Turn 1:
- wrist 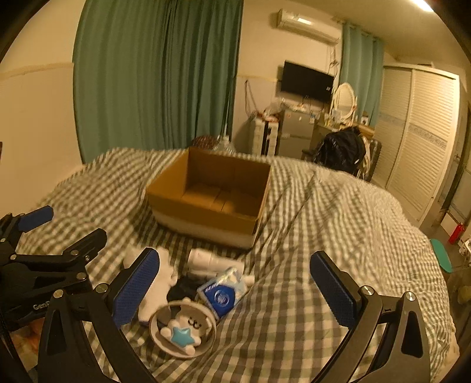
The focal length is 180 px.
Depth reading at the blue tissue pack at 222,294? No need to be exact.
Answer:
The depth is 9 in.
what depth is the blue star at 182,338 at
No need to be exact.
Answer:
About 7 in from the camera.
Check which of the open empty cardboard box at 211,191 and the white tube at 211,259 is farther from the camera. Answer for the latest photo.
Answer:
the open empty cardboard box
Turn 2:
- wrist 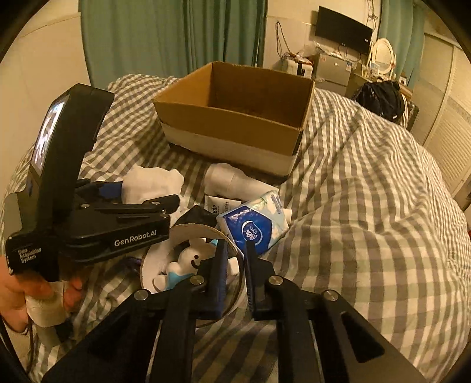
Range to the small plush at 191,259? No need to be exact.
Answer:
Maybe 5 in.
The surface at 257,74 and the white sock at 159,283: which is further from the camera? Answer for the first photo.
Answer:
The surface at 257,74 is deeper.
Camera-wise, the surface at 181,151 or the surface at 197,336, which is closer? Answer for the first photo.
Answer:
The nearer one is the surface at 197,336.
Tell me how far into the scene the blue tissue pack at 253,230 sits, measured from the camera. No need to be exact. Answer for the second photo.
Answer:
It's roughly 7 in from the lens.
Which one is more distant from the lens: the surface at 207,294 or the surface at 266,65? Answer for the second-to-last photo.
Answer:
The surface at 266,65 is more distant.
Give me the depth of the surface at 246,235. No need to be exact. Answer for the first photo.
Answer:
I'd say 12 in.
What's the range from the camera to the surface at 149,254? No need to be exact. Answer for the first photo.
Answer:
4 in from the camera.
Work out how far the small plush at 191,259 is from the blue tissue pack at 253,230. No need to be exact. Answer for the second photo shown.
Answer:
It's about 3 in.
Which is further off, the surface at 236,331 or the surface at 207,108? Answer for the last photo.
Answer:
I think the surface at 207,108.
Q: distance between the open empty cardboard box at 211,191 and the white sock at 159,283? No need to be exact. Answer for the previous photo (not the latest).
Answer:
Approximately 12 in.
